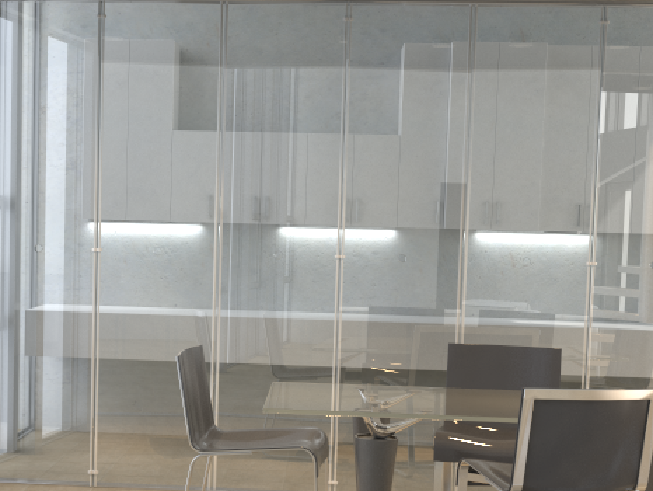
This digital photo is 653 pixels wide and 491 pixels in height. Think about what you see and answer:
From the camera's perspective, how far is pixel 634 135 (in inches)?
267

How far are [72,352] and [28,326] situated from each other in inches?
11.4

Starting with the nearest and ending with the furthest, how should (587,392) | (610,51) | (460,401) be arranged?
(587,392) → (460,401) → (610,51)

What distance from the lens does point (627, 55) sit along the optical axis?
22.2 feet

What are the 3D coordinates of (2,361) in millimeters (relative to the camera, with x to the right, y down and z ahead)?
(-1815, 644, 6815)

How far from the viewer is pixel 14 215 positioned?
6.80 metres

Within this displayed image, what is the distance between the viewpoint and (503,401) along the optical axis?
18.0 feet

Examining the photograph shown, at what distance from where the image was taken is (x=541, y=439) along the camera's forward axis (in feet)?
15.0

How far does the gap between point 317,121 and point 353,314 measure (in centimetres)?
106

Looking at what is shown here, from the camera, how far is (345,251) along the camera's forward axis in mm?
6765

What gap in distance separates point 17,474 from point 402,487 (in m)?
2.16

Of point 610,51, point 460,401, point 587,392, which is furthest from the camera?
point 610,51

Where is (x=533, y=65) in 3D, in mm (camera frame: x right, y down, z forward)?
(1084, -946, 6779)

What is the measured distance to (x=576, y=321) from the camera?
22.2 feet

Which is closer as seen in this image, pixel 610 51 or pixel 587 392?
pixel 587 392

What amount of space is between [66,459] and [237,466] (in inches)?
37.7

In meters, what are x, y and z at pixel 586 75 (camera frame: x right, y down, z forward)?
(1.36, -0.89, 6.76)

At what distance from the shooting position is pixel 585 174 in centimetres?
676

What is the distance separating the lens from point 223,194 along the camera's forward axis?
6.81 m

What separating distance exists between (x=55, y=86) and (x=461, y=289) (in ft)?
8.12

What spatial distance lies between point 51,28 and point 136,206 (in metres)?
1.07

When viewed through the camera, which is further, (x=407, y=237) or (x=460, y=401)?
(x=407, y=237)

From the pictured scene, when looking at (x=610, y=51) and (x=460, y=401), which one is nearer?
(x=460, y=401)
